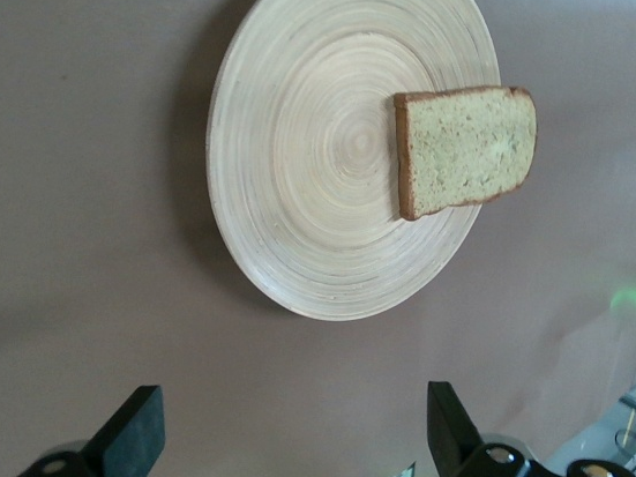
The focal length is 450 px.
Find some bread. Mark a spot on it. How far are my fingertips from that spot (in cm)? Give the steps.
Where the fingertips would meet: pixel (297, 392), depth ≈ 16.4 cm
Bread: pixel (464, 140), depth ≈ 41.1 cm
Ahead = object depth - fingertip depth = 41.1 - 16.4 = 24.7 cm
Right of the fingertips ≈ 13.8 cm
Down from the fingertips ≈ -13.9 cm
Straight-line distance = √(ahead² + right² + down²) = √(24.7² + 13.8² + (-13.9)²) = 31.5 cm
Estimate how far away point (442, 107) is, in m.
0.394
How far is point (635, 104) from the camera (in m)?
0.677
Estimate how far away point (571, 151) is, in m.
0.610
